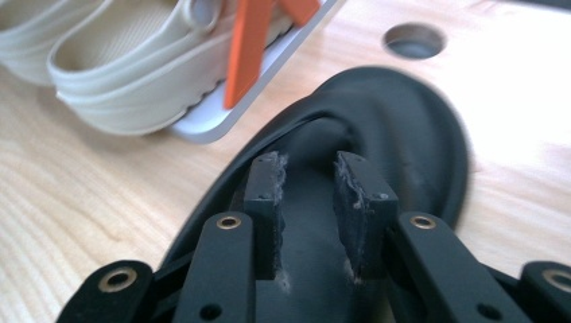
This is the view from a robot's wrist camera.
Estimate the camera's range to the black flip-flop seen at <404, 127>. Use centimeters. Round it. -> Roughly 18 cm from the viewpoint.
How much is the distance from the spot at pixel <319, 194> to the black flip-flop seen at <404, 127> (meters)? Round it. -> About 0.07 m, straight-line.
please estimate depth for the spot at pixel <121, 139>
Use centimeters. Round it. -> It's roughly 23 cm from the lens.
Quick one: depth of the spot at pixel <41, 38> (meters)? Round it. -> The spot at pixel <41, 38> sits about 0.22 m away.
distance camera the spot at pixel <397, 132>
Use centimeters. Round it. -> The spot at pixel <397, 132> sits about 18 cm away.
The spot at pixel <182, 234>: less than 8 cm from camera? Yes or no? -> No.
